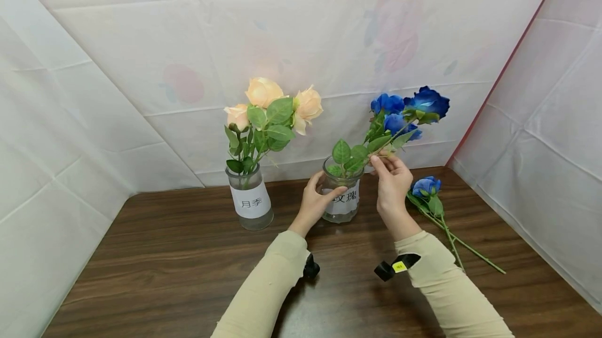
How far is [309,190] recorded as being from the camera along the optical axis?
492 mm

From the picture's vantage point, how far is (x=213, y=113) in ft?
1.628

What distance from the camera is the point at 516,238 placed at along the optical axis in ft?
1.799

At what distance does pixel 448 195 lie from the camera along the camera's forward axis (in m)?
0.656

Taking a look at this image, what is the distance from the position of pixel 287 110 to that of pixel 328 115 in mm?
179

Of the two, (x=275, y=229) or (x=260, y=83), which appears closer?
(x=260, y=83)

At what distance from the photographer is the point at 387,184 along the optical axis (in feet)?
1.284

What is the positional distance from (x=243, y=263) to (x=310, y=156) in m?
0.350

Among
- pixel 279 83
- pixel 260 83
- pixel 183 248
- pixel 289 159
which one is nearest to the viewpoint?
pixel 260 83

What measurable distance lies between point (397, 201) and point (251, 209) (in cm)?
30.2

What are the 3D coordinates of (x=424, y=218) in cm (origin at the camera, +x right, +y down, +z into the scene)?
(30.6, 14.9, 58.5)

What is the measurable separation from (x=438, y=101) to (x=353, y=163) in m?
0.204

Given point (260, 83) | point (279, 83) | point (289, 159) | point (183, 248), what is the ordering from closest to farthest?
point (260, 83), point (279, 83), point (183, 248), point (289, 159)

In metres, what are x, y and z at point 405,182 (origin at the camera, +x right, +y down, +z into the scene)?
(0.171, 0.029, 0.392)

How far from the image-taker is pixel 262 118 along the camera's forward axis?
40.4 cm

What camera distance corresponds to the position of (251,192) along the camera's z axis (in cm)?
46.9

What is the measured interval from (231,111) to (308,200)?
247mm

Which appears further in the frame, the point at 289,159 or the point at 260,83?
the point at 289,159

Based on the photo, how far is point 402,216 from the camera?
1.231 ft

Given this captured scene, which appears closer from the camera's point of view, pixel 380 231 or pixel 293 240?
pixel 293 240

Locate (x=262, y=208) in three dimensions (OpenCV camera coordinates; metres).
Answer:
(-0.105, 0.101, 0.502)

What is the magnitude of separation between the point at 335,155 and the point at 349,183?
0.074m

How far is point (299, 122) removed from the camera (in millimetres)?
409
